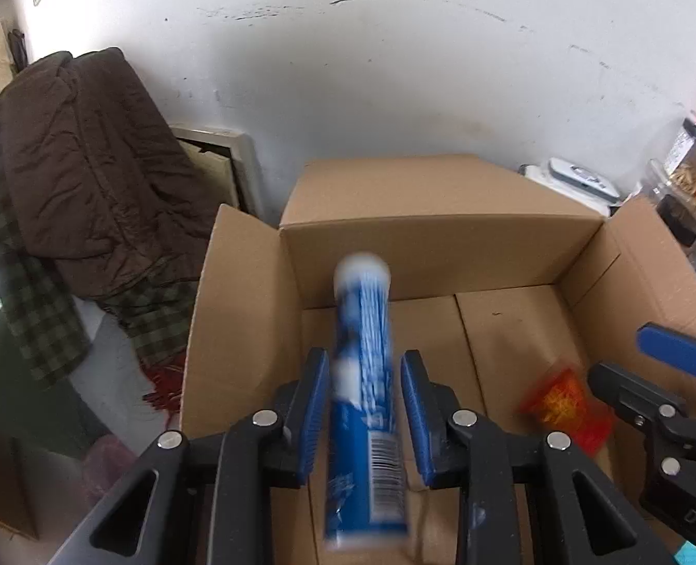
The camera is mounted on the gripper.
- the spot at pixel (268, 27) distance to camera: 37.0 centimetres
- the spot at pixel (211, 81) distance to camera: 50.6 centimetres
- depth at the spot at pixel (127, 359): 47.9 centimetres
- est. distance the spot at pixel (211, 81) to the spot at pixel (315, 109): 25.8 centimetres
- depth reading for the spot at pixel (99, 221): 39.6 centimetres
- depth to the spot at pixel (256, 277): 13.7 centimetres
- the spot at pixel (396, 79) depth value: 36.2 centimetres
- the spot at pixel (315, 109) distance to camera: 46.6 centimetres
